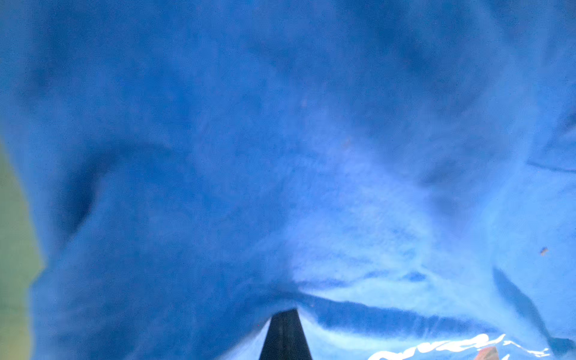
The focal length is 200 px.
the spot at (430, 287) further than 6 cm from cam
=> yes
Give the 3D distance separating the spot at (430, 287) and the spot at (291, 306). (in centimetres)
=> 6.8 cm
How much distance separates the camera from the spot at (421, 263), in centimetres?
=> 9.0 cm
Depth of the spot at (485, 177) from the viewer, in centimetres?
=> 7.1 cm
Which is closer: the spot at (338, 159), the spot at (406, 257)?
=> the spot at (338, 159)
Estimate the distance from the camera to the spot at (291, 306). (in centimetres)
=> 8.7 cm
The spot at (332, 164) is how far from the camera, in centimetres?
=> 6.4 cm
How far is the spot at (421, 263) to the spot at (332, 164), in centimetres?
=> 6.5 cm
